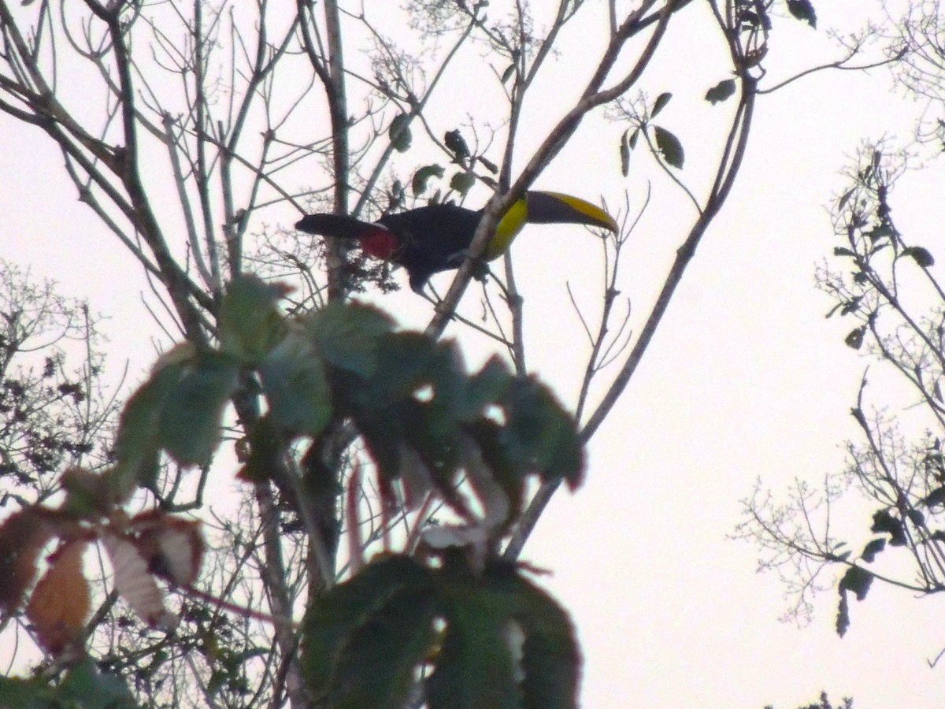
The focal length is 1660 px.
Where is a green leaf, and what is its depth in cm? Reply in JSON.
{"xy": [142, 433], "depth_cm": 169.7}
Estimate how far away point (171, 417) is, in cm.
168.4
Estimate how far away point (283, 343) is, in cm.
175.2
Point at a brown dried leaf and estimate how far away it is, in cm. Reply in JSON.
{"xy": [61, 599], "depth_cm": 173.7}
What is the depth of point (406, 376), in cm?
178.0
